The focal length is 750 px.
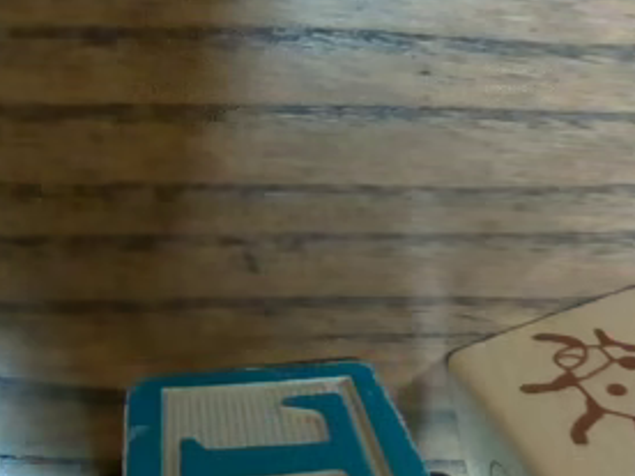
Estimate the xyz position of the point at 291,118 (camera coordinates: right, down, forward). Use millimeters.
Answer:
(-3, -13, 81)

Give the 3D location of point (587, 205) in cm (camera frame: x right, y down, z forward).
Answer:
(3.3, -0.4, 9.4)

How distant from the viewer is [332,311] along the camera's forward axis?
0.091m

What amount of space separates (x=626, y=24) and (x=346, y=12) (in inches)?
1.29

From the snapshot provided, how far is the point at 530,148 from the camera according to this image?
89mm

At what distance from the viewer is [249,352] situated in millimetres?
91

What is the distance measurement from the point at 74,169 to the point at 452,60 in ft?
0.139

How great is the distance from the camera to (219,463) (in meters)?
0.076

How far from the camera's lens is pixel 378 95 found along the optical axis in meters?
0.083

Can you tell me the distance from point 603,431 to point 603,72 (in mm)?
40

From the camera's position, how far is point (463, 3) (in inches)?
3.20

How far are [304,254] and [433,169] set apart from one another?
1.8 cm

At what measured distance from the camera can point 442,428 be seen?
0.333 ft

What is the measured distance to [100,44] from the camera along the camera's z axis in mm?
74

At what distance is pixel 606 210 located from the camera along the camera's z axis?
0.095 meters

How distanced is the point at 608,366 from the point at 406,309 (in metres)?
0.024

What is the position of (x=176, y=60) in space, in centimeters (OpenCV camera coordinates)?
(-1.5, -1.8, 7.6)
